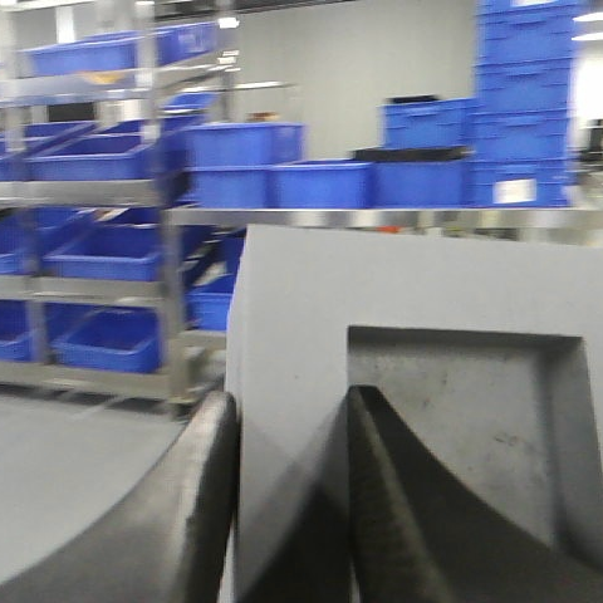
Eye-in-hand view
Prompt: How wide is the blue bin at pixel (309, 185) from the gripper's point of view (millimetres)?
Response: 165 mm

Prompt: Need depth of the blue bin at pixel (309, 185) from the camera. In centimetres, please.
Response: 220.8 cm

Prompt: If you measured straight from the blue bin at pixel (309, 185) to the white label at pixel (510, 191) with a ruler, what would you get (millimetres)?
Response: 677 mm

